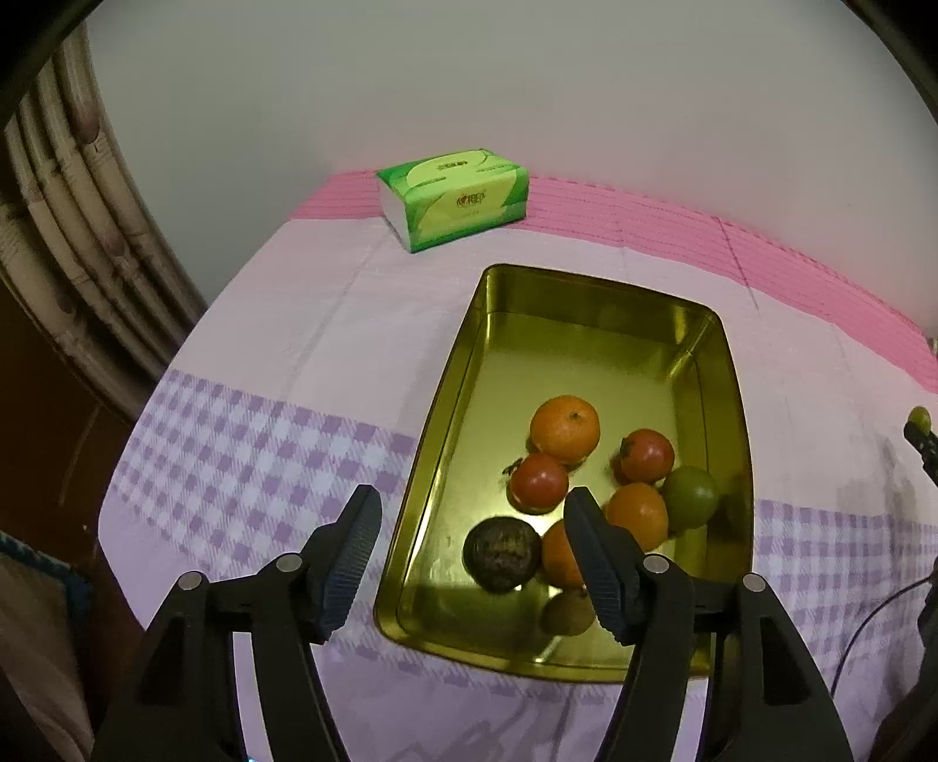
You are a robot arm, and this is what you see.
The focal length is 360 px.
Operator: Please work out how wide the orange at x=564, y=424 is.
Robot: 4 centimetres
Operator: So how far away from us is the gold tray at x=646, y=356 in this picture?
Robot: 25 centimetres
